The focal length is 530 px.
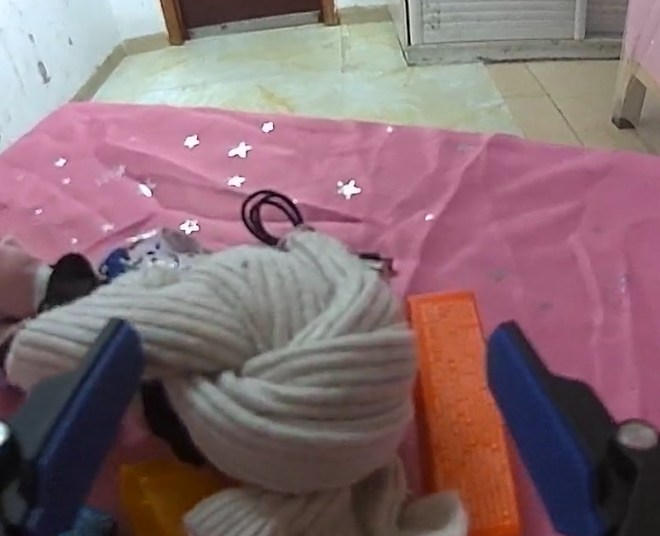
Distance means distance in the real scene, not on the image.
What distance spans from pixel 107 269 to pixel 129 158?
137 mm

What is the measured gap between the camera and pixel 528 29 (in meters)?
1.91

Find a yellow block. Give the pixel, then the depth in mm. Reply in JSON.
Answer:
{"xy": [167, 522], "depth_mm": 125}

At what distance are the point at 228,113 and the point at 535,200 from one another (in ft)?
0.70

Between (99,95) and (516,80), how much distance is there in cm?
187.6

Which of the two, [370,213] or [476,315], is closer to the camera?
[476,315]

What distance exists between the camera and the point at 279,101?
1.94 meters

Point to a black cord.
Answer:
(269, 210)

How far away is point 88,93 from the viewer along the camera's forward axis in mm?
2189

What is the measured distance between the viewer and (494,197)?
0.835 feet

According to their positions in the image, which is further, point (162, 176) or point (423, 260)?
point (162, 176)

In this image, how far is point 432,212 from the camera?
25.2 cm

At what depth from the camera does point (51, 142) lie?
35.3cm

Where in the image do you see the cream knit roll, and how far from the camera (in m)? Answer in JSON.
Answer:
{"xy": [303, 402], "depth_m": 0.114}

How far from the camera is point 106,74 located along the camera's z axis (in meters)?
2.36

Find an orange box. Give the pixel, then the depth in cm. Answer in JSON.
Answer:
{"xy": [462, 412], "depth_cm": 15.3}

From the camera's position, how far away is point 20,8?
1614mm

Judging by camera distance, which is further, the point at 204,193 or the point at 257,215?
the point at 204,193

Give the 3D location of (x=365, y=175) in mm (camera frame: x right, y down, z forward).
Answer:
(19, -50, 280)

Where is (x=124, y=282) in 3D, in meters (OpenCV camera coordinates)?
(-0.057, 0.005, 0.139)

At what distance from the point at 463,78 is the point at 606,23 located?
0.75m
